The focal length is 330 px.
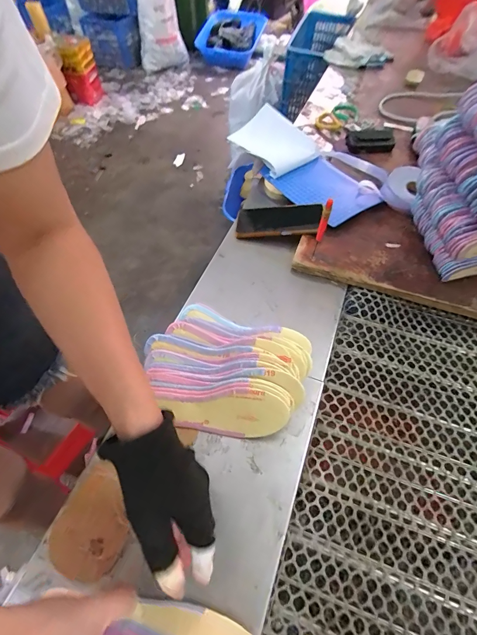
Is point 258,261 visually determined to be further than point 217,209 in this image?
No

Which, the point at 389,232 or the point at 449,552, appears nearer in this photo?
the point at 449,552

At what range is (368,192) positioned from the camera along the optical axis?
640mm

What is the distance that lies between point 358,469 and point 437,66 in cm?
127.6

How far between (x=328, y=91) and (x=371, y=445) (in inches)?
41.82

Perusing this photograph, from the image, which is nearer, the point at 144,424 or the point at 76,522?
the point at 144,424

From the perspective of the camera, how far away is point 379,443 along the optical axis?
1.381ft

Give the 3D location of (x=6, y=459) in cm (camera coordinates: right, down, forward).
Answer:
(-39.1, 24.0, 55.0)

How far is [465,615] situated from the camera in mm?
328

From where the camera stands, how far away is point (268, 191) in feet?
2.315

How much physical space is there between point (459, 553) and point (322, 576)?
15.5 cm

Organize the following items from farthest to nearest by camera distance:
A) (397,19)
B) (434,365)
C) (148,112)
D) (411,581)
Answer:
(148,112) → (397,19) → (434,365) → (411,581)

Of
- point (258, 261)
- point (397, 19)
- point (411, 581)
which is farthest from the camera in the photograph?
point (397, 19)

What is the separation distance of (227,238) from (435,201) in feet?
1.127

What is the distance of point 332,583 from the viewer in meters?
0.337

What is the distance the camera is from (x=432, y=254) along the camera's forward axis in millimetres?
539

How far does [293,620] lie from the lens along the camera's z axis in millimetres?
325

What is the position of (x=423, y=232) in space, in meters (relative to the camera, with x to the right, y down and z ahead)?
(0.321, -0.147, 0.566)

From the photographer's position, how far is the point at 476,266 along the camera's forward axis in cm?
49.6

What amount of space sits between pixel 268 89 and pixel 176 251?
43.03 inches

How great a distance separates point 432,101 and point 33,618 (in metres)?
1.215

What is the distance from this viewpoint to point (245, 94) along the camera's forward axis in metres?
1.841

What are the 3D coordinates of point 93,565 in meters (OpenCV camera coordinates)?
(-0.145, 0.248, 0.326)
